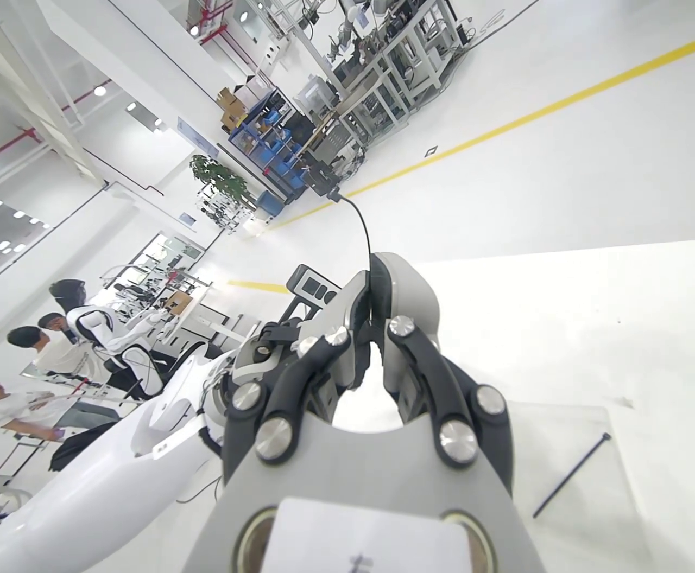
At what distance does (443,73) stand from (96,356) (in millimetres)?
4994

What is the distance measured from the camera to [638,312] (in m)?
0.250

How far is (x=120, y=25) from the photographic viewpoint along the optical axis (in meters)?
3.668

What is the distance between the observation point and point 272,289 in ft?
10.107

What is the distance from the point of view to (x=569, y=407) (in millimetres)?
241

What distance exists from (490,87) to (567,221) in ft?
6.600

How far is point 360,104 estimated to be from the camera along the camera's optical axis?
374.0cm

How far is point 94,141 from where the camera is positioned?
16.287ft

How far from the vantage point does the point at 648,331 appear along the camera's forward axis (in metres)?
0.236

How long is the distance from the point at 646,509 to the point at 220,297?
5.078 meters

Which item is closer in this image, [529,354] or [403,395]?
[403,395]

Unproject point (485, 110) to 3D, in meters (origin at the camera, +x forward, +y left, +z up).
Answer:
(2.176, -1.051, 1.417)

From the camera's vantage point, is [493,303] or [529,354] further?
[493,303]

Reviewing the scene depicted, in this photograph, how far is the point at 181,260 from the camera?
18.259 ft

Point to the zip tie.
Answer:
(363, 222)

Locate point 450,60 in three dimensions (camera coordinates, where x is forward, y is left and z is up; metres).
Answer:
(3.387, -1.145, 2.909)

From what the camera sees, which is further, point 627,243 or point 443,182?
point 443,182

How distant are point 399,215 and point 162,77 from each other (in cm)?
496.1
